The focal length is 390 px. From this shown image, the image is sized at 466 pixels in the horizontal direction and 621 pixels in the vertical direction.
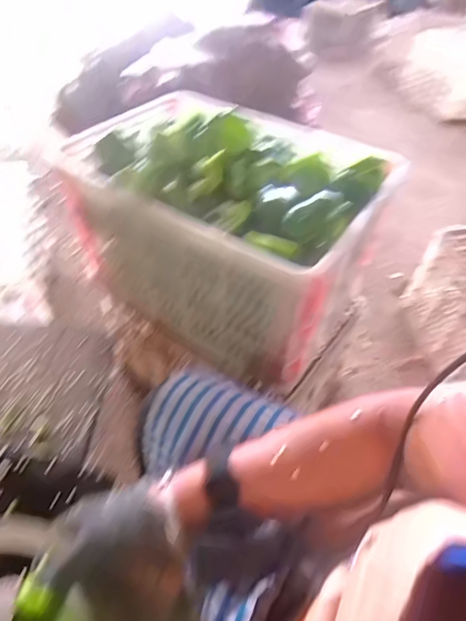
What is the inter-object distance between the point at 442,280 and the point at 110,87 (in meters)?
1.436

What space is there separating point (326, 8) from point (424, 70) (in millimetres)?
703

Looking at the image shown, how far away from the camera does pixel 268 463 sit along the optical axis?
13.00 inches

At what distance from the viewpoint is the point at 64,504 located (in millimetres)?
469

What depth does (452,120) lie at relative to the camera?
1.954 metres

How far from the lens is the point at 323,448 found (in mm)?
333

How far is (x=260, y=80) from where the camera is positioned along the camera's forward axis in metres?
1.429

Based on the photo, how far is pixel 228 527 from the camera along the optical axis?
1.008ft

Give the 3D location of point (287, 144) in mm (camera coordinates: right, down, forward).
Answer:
(96, -294, 689)

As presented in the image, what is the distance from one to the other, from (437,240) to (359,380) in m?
0.406

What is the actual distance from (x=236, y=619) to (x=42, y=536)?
0.188 m

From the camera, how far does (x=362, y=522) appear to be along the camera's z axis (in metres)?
0.365

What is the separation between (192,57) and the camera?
1.422 meters

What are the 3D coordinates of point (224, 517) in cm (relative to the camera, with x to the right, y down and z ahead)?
(-0.7, 16.6, 31.2)

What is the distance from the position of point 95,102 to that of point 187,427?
1619mm

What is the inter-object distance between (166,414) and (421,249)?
119.3 cm

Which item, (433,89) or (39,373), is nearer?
(39,373)

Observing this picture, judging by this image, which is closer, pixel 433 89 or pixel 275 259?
pixel 275 259

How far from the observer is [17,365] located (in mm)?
611

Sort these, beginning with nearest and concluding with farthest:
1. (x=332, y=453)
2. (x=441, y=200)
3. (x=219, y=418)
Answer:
(x=332, y=453) → (x=219, y=418) → (x=441, y=200)

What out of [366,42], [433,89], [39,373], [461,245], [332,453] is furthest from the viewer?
[366,42]

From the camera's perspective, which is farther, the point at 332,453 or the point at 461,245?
the point at 461,245

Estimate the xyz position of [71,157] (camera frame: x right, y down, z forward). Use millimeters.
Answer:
(-259, -245, 624)
